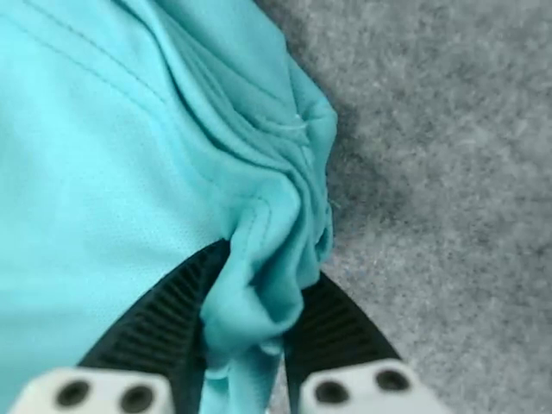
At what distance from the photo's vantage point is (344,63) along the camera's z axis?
0.103m

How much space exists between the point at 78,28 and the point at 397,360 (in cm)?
11.4

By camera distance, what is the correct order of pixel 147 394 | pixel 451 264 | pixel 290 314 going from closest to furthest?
pixel 147 394
pixel 290 314
pixel 451 264

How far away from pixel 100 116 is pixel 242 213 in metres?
0.049

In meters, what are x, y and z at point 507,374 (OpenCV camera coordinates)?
(0.076, 0.056, 0.126)

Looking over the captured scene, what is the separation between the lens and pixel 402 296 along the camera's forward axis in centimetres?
12.2

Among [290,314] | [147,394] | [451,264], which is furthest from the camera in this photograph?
[451,264]

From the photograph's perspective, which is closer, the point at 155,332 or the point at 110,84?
the point at 155,332

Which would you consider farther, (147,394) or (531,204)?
(531,204)

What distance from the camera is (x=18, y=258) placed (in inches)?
5.16

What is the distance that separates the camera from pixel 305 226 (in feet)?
0.336

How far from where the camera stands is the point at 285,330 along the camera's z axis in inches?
3.69

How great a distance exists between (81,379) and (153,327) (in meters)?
0.018

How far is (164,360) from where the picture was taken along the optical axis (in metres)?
0.081

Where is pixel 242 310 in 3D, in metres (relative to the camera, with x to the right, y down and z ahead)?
(-0.007, 0.026, 0.093)

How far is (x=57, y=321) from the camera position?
137mm

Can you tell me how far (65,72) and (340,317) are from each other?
0.099 metres

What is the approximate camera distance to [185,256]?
0.401 feet

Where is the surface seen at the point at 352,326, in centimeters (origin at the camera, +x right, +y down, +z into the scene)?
(1.9, 2.9, 9.2)

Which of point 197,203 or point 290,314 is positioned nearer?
point 290,314

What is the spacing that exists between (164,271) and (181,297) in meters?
0.028

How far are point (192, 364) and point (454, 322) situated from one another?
0.270ft

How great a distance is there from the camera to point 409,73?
10.1cm
